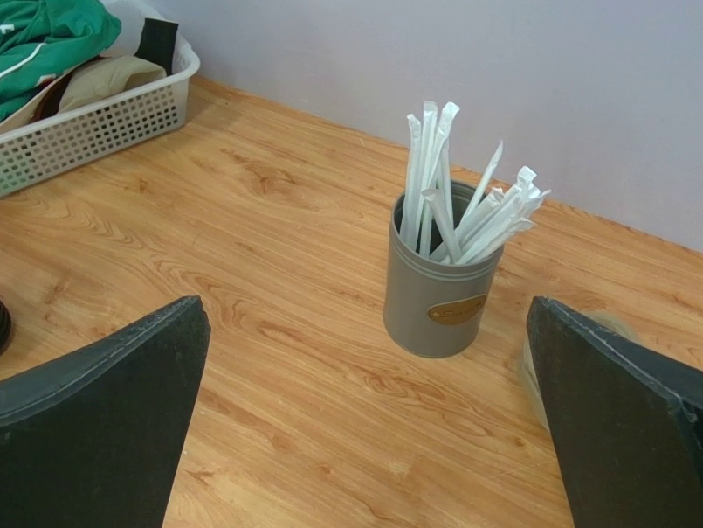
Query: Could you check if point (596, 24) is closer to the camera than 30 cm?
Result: nope
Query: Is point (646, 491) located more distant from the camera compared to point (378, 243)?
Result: nope
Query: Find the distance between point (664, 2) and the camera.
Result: 50.8 cm
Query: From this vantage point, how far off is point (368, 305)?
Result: 63.1 cm
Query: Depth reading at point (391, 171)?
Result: 76.6 cm
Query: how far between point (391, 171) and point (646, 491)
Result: 69.8 cm
